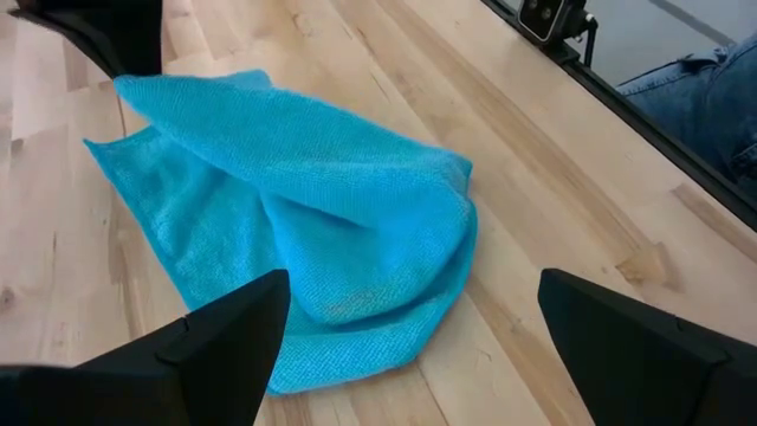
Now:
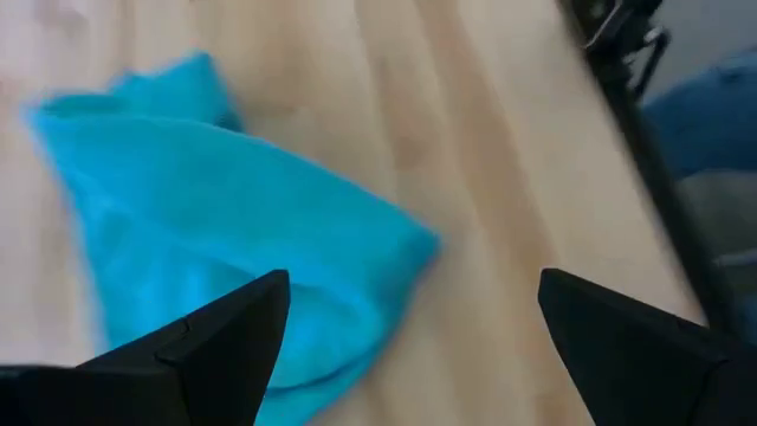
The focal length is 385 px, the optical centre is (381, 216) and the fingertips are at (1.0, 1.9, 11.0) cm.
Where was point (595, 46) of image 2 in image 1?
[549, 41]
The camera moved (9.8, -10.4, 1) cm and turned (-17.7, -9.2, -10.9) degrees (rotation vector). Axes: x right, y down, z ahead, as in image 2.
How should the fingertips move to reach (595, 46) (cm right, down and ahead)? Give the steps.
Match in image 1: (549, 41)
Lens distortion: small
With the camera's turn undone = (549, 41) rotated by (17.7, 9.2, 10.9) degrees = (735, -106)
Shift in y = -106 − 46 = -152 px
Pixels from centre = -106 − 216 = -322 px
Depth = (focal length × move down − pixels from centre × move ahead) / shift = (385 × (-10.4) − (-322) × 1) / (-152) = (-4004 − (-322)) / (-152) = -3682 / (-152) = 24.2 cm
Right of the camera ≈ 13.6 cm
Down from the camera ≈ -10.8 cm
Offset = (right, down, depth) − fingertips = (13.6, -10.8, 24.2) − (1.0, 1.9, 11.0) = (12.6, -12.7, 13.2) cm
Would the fingertips close on that exact spot? no
